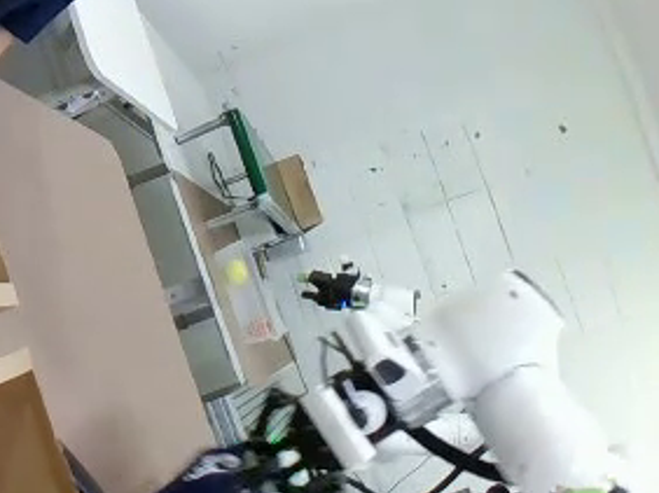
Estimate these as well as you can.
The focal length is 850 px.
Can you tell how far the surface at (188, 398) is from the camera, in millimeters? 1143 mm
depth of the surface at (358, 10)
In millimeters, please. 3500 mm
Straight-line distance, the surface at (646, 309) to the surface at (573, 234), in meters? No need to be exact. 0.42 m
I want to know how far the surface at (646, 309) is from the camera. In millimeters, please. 3235 mm
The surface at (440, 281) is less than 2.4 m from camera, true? no
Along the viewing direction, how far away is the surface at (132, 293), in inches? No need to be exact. 42 in
